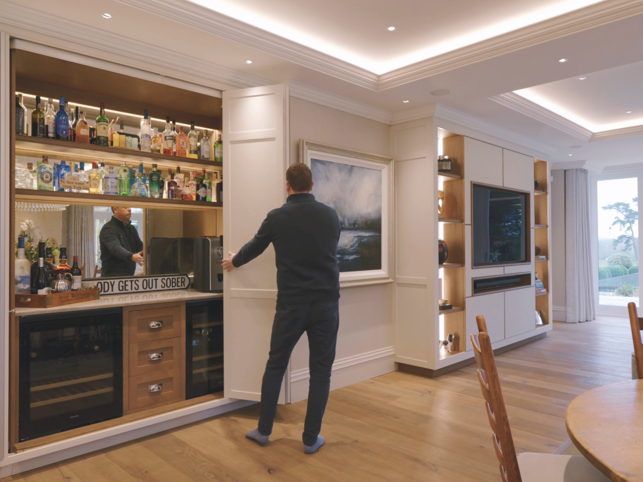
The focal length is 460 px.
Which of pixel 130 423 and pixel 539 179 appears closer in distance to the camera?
pixel 130 423

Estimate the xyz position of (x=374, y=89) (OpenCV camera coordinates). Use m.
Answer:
(0.45, -1.28, 3.85)

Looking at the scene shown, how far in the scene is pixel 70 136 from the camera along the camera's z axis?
2.98 meters

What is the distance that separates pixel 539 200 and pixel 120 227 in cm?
547

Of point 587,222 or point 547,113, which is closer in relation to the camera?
point 547,113

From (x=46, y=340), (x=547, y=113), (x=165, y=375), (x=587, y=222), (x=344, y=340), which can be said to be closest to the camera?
(x=46, y=340)

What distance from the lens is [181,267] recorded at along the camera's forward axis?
12.0ft

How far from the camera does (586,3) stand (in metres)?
2.85

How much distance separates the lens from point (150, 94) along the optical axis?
3.33 m

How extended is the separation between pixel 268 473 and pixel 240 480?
0.51ft

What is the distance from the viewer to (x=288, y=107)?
3343 millimetres

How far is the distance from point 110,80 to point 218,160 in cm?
92

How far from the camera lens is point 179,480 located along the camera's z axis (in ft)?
7.88

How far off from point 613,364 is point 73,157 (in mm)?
5366

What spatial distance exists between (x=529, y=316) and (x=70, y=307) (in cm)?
502

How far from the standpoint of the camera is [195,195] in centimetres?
361

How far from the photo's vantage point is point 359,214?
4.11 metres

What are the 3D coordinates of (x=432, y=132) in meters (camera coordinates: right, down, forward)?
(1.03, -1.01, 4.24)

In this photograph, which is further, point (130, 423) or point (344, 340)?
point (344, 340)

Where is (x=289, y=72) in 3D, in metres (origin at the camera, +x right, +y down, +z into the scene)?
(-0.24, -1.25, 3.40)

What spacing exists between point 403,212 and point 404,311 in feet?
3.16

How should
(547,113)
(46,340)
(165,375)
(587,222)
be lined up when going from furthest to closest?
(587,222) > (547,113) > (165,375) > (46,340)

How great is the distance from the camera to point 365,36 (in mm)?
3342
